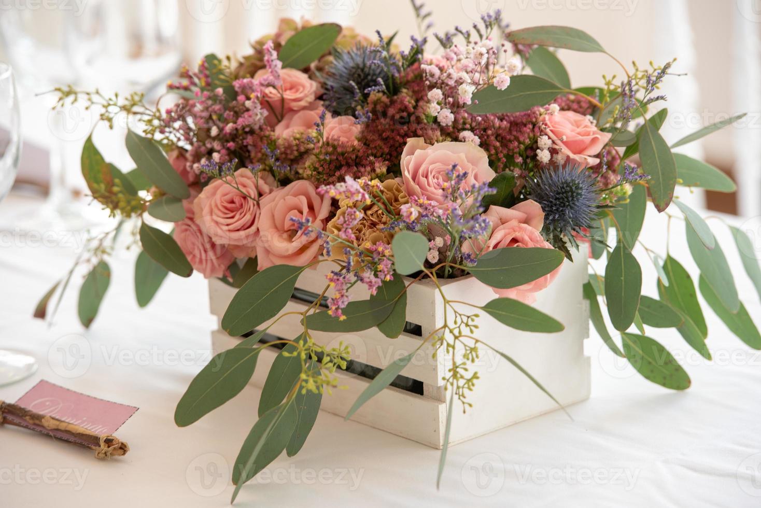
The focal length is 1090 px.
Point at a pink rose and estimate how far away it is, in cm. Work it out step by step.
Location: (516, 236)
Edge pixels: (508, 208), (529, 304)
Size in pixels = sqrt((529 - 508)^2 + (304 - 208)^2) = 98 px
Real size ≈ 5.7 cm
Depth = focal length * real size / size in pixels = 1090 * 5.7 / 98 = 63.4 cm
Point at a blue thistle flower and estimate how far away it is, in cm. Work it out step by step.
Location: (565, 200)
Edge pixels: (556, 245), (566, 164)
Size in pixels = sqrt((566 - 556)^2 + (245 - 164)^2) = 82 px
Real size ≈ 4.9 cm
Depth = focal length * real size / size in pixels = 1090 * 4.9 / 82 = 65.1 cm
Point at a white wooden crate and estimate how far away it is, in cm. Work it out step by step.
Location: (492, 371)
Edge pixels: (215, 350), (587, 362)
Size in pixels = sqrt((587 - 215)^2 + (362 - 350)^2) = 372 px
Real size ≈ 23.2 cm
Depth = focal length * real size / size in pixels = 1090 * 23.2 / 372 = 68.0 cm
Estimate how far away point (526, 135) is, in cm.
67.9
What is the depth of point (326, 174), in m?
0.681
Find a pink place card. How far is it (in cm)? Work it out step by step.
Location: (72, 410)
Edge pixels: (16, 400), (128, 418)
Size in pixels = sqrt((128 - 16)^2 + (418 - 400)^2) = 113 px
Real size ≈ 7.2 cm
Depth = focal length * real size / size in pixels = 1090 * 7.2 / 113 = 69.5 cm
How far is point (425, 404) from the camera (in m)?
0.656
